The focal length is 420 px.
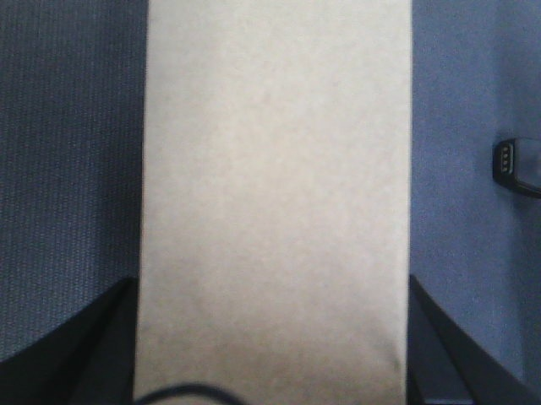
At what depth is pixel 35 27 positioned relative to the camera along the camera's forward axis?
22.3 cm

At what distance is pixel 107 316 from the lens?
87mm

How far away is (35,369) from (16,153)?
0.581ft

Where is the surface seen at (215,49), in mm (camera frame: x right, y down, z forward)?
(-9, -27, 82)

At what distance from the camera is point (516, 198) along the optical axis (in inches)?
15.19

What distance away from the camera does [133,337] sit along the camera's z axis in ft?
0.276

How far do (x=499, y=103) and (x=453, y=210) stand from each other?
0.143 m

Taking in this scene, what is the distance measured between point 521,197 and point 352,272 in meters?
0.386

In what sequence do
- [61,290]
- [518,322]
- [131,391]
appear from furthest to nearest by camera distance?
[518,322], [61,290], [131,391]

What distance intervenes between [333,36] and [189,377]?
0.227 feet

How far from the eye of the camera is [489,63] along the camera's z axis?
0.383m

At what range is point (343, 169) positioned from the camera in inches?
3.10

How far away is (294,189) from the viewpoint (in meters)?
0.078

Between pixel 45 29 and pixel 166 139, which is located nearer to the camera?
pixel 166 139

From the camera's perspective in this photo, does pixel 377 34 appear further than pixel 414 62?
No

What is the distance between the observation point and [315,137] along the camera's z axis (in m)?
0.079

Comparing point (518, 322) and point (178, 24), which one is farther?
point (518, 322)

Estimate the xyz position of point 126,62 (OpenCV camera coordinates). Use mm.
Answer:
(-78, -72, 239)

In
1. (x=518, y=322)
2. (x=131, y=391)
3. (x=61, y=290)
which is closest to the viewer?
(x=131, y=391)

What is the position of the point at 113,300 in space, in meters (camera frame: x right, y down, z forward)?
(-0.033, 0.025, 0.091)

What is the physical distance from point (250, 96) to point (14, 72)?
0.627 ft

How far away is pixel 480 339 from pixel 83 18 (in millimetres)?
378

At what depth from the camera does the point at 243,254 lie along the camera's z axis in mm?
77
